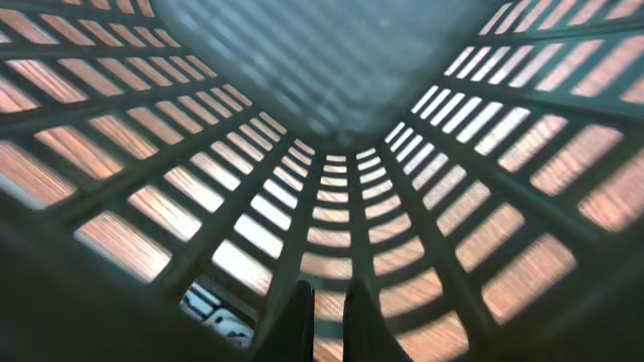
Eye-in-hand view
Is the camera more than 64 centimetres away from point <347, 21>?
Nope.
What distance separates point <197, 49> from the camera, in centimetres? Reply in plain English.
The depth is 27.4 centimetres.
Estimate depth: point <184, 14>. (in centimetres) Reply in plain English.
It's roughly 27.0 centimetres from the lens.
